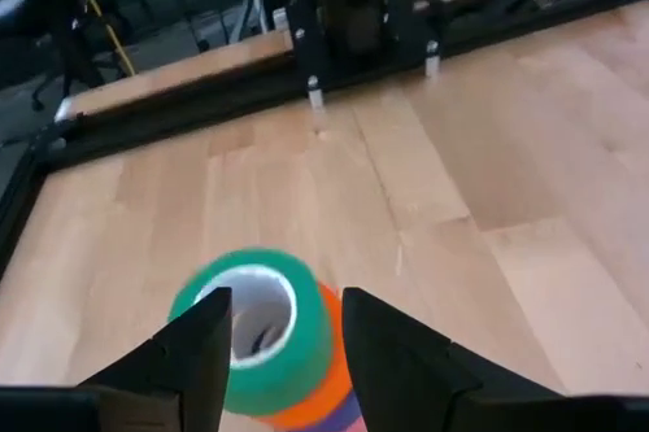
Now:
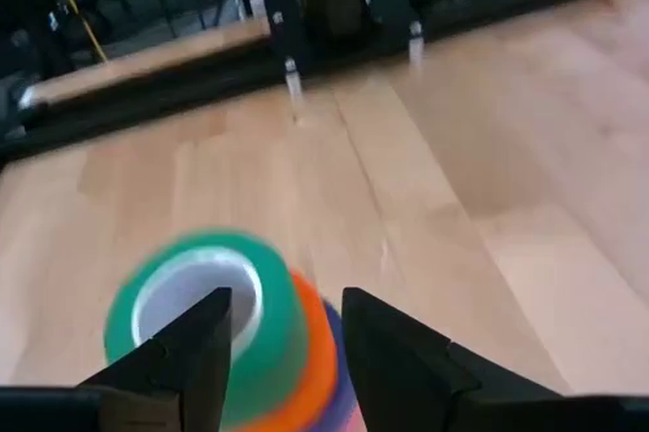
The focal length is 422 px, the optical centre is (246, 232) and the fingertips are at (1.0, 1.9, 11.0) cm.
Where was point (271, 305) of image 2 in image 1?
[304, 314]
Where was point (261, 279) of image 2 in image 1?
[296, 292]
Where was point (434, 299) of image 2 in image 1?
[444, 304]
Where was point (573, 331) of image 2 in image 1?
[570, 336]
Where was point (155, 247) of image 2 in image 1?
[190, 254]
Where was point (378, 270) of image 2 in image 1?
[393, 276]
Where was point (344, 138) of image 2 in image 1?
[363, 151]
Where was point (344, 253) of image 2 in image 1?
[362, 260]
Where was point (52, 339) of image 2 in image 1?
[99, 338]
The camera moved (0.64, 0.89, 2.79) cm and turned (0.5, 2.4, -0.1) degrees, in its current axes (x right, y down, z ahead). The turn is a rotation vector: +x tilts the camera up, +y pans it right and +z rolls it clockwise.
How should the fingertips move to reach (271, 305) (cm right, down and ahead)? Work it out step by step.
Match in image 1: (304, 314)
Lens distortion: small
With the camera's turn undone = (304, 314) rotated by (-0.5, -2.4, 0.1) degrees = (286, 318)
Shift in x = 286 − 271 = 15 px
Pixels from centre = 286 − 246 = 40 px
Depth = (focal length × move right − pixels from centre × move ahead) / shift = (422 × 0.64 − 40 × 2.79) / 15 = (270.08 − 111.6) / 15 = 158.48 / 15 = 10.6 cm
Right of the camera = (x − centre x) × depth / focal length = (271 − 246) × 10.6 / 422 = 0.6 cm
Down from the camera = (y − centre y) × depth / focal length = (305 − 232) × 10.6 / 422 = 1.8 cm
Offset = (right, down, depth) − fingertips = (0.6, 1.8, 10.6) − (1.0, 1.9, 11.0) = (-0.4, -0.1, -0.4) cm
If I closed now, would that point be between the fingertips? yes
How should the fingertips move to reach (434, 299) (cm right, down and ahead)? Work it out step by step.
Match in image 1: (444, 304)
Lens distortion: small
With the camera's turn undone = (444, 304) rotated by (-0.5, -2.4, 0.1) degrees = (423, 307)
Shift in x = 423 − 434 = -11 px
Pixels from centre = 423 − 246 = 177 px
Depth = (focal length × move right − pixels from centre × move ahead) / shift = (422 × 0.64 − 177 × 2.79) / (-11) = (270.08 − 493.83) / (-11) = -223.75 / (-11) = 20.3 cm
Right of the camera = (x − centre x) × depth / focal length = (434 − 246) × 20.3 / 422 = 9.0 cm
Down from the camera = (y − centre y) × depth / focal length = (299 − 232) × 20.3 / 422 = 3.2 cm
Offset = (right, down, depth) − fingertips = (9.0, 3.2, 20.3) − (1.0, 1.9, 11.0) = (8.0, 1.3, 9.3) cm
If I closed now, would that point be between the fingertips? no
